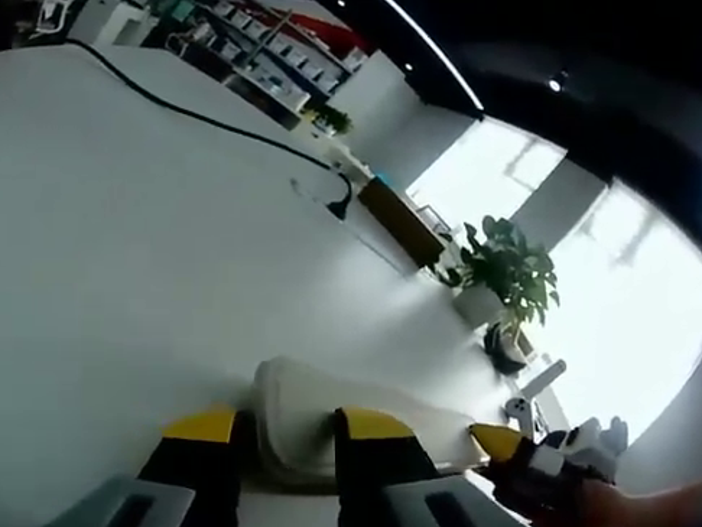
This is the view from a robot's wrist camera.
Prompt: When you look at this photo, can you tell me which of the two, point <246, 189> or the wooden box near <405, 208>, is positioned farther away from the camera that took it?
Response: the wooden box near <405, 208>

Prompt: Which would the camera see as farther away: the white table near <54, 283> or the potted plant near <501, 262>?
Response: Looks like the potted plant.

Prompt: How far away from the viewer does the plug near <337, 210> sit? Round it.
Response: Its depth is about 51 cm.

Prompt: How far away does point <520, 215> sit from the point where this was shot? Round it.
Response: Estimated at 277 cm.

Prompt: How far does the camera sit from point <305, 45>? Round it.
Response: It's roughly 458 cm from the lens.

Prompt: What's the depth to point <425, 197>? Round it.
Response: 420 cm.

